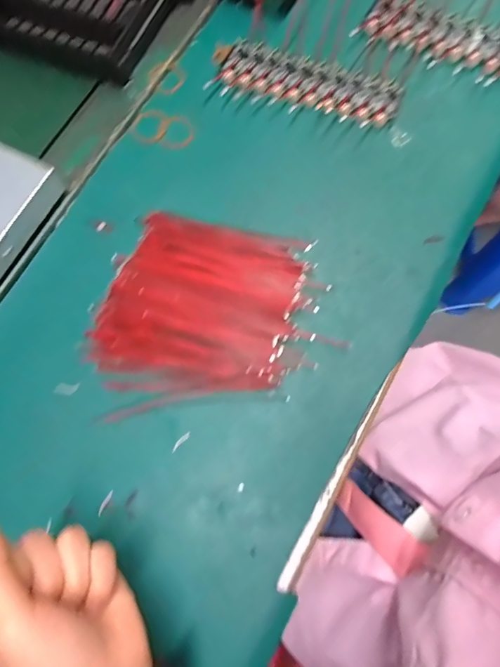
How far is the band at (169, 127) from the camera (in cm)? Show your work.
Edges: (158, 134), (194, 133)
Real size ≈ 3.3 cm
Size in pixels = √((194 - 158)² + (134 - 133)²) = 36 px
Focal length ≈ 410 px
Depth = focal length × real size / size in pixels = 410 × 3.3 / 36 = 37.6 cm
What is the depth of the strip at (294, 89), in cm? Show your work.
Edges: (213, 60), (400, 102)
Real size ≈ 17.1 cm
Size in pixels = √((400 - 213)² + (102 - 60)²) = 192 px
Depth = focal length × real size / size in pixels = 410 × 17.1 / 192 = 36.5 cm
